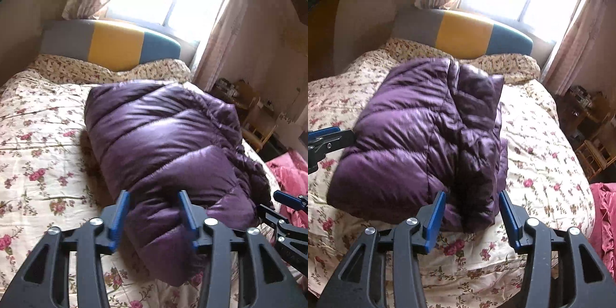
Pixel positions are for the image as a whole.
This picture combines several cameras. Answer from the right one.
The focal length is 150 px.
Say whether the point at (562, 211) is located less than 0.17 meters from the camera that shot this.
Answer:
Nope
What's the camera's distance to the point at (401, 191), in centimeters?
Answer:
Roughly 11.9 centimeters.
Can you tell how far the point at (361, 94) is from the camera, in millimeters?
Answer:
That's 339 millimeters.
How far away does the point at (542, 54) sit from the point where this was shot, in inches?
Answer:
It's roughly 41.4 inches from the lens.
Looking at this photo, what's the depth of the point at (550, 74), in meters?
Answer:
Estimated at 1.065 meters.
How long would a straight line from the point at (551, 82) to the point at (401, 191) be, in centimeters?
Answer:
Best guess: 156.7 centimeters.
